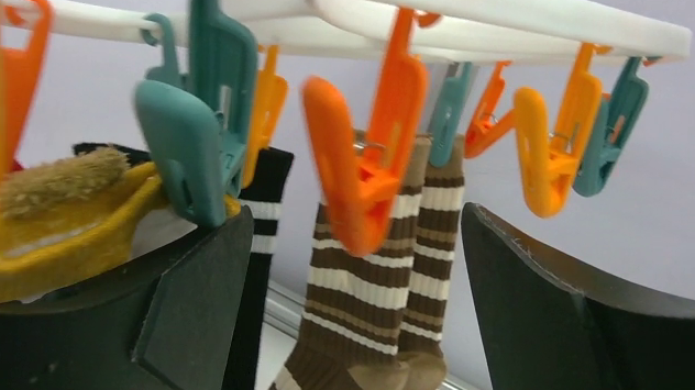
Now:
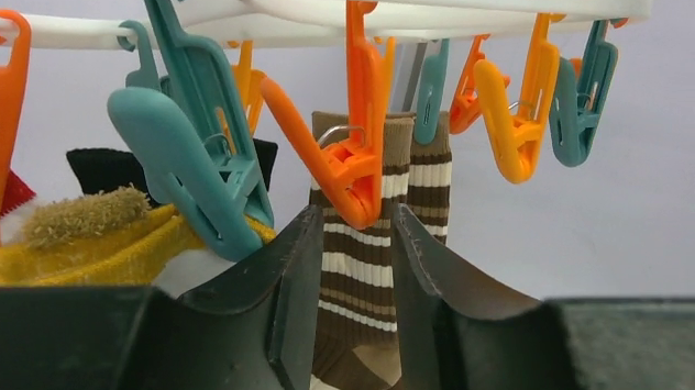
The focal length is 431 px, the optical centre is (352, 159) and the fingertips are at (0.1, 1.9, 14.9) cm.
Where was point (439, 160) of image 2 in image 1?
[451, 184]
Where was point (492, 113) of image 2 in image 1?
[529, 143]
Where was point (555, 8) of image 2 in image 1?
[607, 40]
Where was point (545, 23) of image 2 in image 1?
[588, 55]
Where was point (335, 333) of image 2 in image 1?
[331, 352]
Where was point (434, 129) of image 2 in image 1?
[449, 152]
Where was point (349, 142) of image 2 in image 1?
[365, 159]
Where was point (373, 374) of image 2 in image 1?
out of view
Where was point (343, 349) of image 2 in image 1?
[338, 369]
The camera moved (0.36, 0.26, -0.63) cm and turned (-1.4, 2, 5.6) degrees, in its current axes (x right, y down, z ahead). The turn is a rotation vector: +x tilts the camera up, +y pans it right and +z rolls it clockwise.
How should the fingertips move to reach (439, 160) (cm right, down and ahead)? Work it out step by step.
Match in image 1: (451, 184)
Lens distortion: small
With the camera's turn undone = (451, 184) rotated by (1.4, -2, -5.6) degrees = (437, 164)
Parallax in y = 164 - 160 = 4 px, too small to triangulate
Estimated depth ≈ 28.8 cm
Right of the camera = (x - centre x) · depth / focal length = (439 - 352) · 28.8 / 431 = 5.8 cm
Down from the camera = (y - centre y) · depth / focal length = (160 - 159) · 28.8 / 431 = 0.1 cm
Offset = (right, down, depth) - fingertips = (5.8, 0.1, 28.8) - (0.1, 1.9, 14.9) = (5.7, -1.8, 13.9) cm
Is that point where the fingertips would close? no
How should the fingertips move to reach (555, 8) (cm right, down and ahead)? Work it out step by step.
Match in image 1: (607, 40)
Lens distortion: small
With the camera's turn undone = (607, 40) rotated by (1.4, -2, -5.6) degrees = (576, 8)
Parallax in x = 576 - 555 = 21 px
Pixels from centre = 576 - 352 = 224 px
Depth = (focal length · move right - pixels from centre · move ahead) / parallax = (431 · 0.36 - 224 · (-0.63)) / 21 = (155.16 - (-141.12)) / 21 = 296.28 / 21 = 14.1 cm
Right of the camera = (x - centre x) · depth / focal length = (555 - 352) · 14.1 / 431 = 6.6 cm
Down from the camera = (y - centre y) · depth / focal length = (8 - 159) · 14.1 / 431 = -4.9 cm
Offset = (right, down, depth) - fingertips = (6.6, -4.9, 14.1) - (0.1, 1.9, 14.9) = (6.5, -6.8, -0.8) cm
Is that point where the fingertips would close? no
